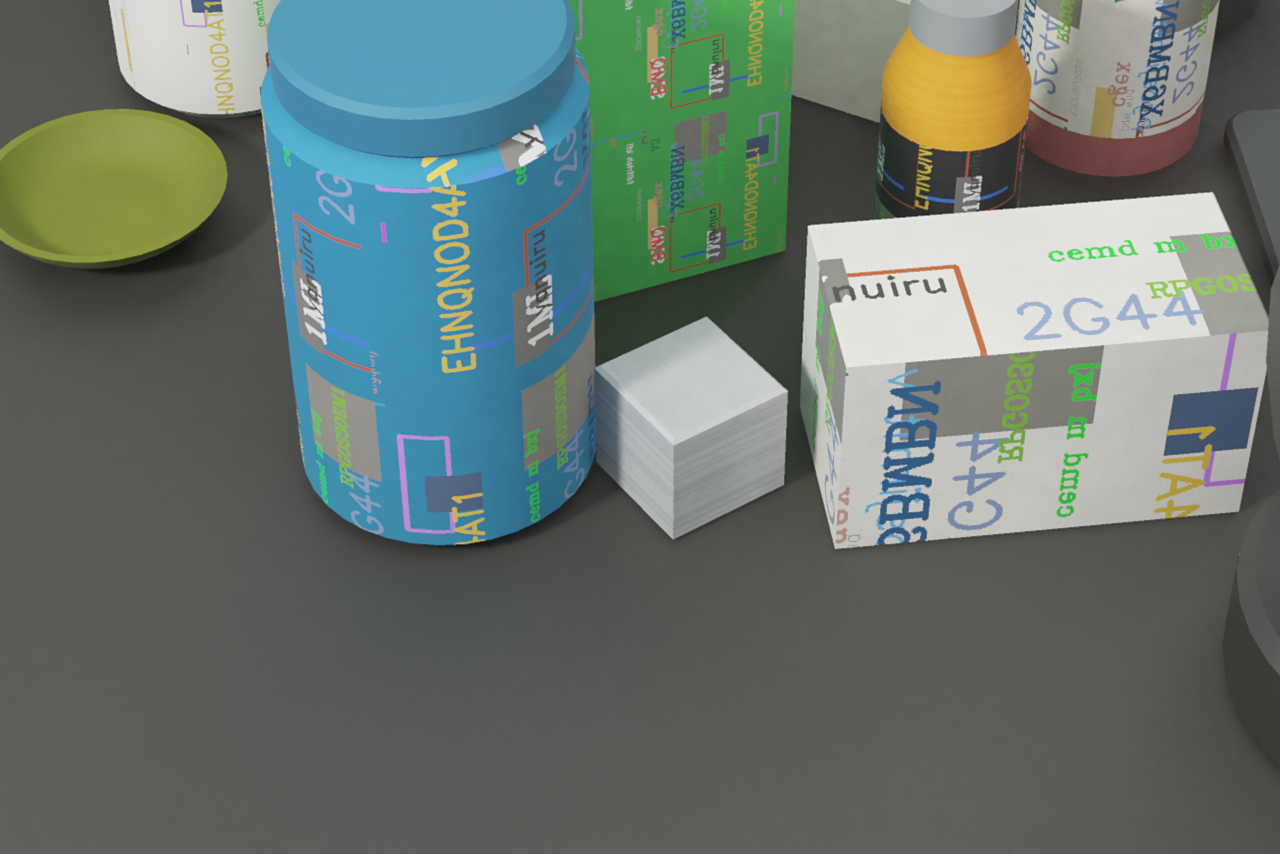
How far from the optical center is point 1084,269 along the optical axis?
75.1 centimetres

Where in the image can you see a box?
(1029, 368)

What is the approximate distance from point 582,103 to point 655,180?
0.122 m

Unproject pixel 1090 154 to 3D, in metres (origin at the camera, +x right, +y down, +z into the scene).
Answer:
(0.141, -0.085, 0.886)

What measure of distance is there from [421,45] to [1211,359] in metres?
0.222

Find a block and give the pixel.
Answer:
(690,426)

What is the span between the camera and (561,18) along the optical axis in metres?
0.697

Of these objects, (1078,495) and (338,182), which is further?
(1078,495)

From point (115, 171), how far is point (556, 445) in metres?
0.211

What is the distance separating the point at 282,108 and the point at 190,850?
0.604 ft

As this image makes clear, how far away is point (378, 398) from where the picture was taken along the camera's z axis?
0.730m

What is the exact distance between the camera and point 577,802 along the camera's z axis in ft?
2.312

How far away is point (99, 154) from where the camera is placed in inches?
35.07

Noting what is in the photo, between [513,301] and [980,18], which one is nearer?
[513,301]

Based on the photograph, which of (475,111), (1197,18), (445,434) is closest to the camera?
(475,111)

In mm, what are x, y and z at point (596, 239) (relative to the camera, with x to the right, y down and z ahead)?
(-13, -55, 829)

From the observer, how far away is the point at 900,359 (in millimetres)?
725

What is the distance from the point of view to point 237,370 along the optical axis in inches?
32.46

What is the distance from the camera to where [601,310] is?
2.767 ft
